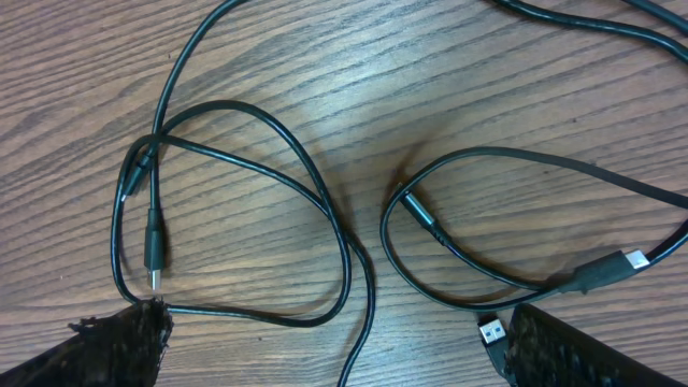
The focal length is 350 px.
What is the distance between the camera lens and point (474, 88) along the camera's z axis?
0.582ft

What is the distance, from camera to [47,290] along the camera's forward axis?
0.241 metres

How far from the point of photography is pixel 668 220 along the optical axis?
0.179m

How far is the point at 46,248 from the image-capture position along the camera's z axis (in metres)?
0.233

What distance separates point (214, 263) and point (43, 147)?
0.129 metres

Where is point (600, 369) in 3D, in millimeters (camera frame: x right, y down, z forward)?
(48, 33, 64)

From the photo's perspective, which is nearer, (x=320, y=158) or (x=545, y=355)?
(x=545, y=355)

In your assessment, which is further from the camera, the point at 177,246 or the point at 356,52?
the point at 177,246

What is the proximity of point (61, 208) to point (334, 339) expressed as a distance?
0.196 meters

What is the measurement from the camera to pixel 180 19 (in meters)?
0.188

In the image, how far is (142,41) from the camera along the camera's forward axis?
0.635 feet

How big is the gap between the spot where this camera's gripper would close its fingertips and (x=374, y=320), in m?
0.129

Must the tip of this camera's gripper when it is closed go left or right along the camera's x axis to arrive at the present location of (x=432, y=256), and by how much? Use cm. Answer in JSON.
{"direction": "right", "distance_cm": 5.3}

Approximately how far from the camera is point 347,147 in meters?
0.192

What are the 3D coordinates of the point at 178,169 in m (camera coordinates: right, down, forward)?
(-0.097, -0.013, 0.208)

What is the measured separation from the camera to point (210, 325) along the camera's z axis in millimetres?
230

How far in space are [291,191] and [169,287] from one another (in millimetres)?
108

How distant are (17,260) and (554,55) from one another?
1.159 ft

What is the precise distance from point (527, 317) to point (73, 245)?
0.266m

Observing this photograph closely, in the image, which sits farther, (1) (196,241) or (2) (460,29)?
(1) (196,241)

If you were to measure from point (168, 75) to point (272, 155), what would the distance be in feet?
0.243

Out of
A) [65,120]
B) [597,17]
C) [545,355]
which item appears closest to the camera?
[545,355]

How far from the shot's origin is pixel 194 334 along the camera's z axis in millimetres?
234

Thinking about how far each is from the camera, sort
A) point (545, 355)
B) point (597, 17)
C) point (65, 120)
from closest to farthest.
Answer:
point (545, 355) → point (597, 17) → point (65, 120)

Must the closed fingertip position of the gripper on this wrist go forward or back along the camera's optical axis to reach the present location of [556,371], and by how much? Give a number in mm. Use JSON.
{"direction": "back", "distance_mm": 19}

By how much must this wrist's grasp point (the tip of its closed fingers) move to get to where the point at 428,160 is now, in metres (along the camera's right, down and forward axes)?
(0.047, -0.052, 0.093)

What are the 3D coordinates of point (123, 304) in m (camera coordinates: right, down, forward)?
(-0.148, 0.077, 0.235)
